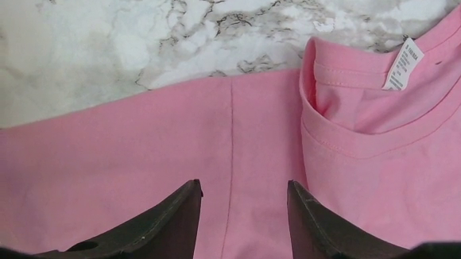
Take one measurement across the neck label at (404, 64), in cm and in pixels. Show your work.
Physical size ≈ 3.7 cm
Endpoints: (392, 89), (416, 43)
Apparent size = sqrt((416 - 392)^2 + (89 - 43)^2) = 52 px
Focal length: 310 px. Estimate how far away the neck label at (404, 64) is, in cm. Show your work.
Depth = focal length * physical size / apparent size = 310 * 3.7 / 52 = 22.1 cm
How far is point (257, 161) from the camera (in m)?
0.235
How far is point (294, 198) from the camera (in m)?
0.127
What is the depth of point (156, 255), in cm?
8.4
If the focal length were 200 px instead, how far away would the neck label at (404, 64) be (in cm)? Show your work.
Depth = focal length * physical size / apparent size = 200 * 3.7 / 52 = 14.2 cm
